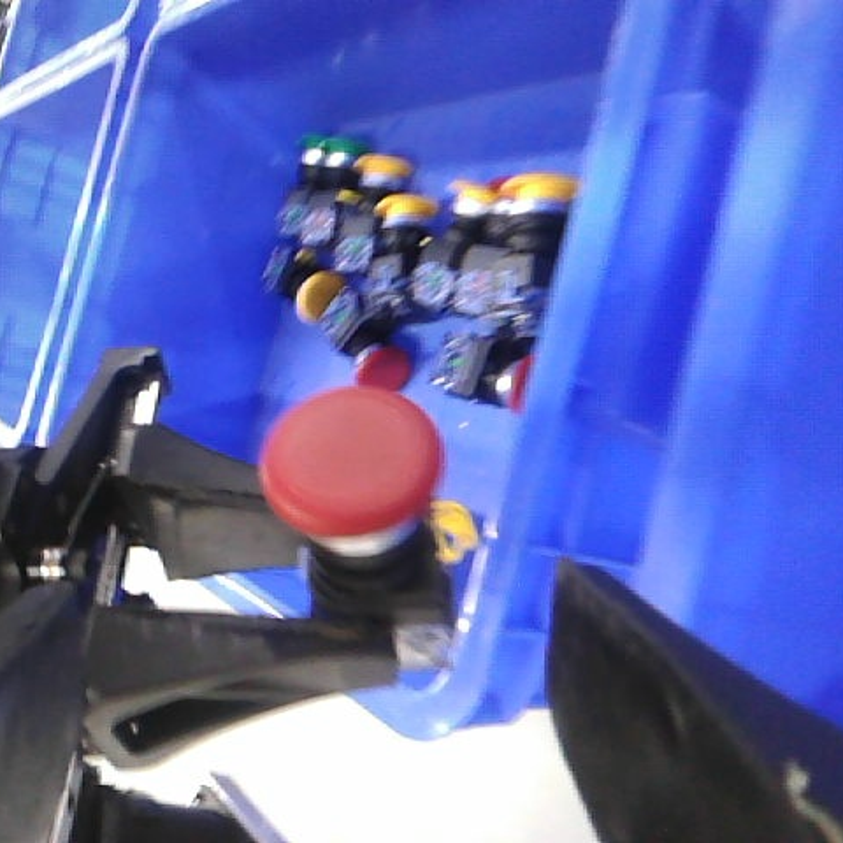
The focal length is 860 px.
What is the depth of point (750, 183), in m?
0.200
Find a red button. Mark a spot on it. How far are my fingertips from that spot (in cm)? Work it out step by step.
Where the fingertips would meet: at (314, 637), depth ≈ 11.7 cm
Red button: at (350, 464), depth ≈ 16.8 cm
Ahead = object depth − fingertip depth = 16.8 − 11.7 = 5.1 cm
Right of the fingertips ≈ 0.7 cm
Down from the fingertips ≈ -2.0 cm
Straight-line distance = √(ahead² + right² + down²) = √(5.1² + 0.7² + (-2.0)²) = 5.5 cm
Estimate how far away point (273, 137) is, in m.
0.653
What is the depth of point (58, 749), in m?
0.105
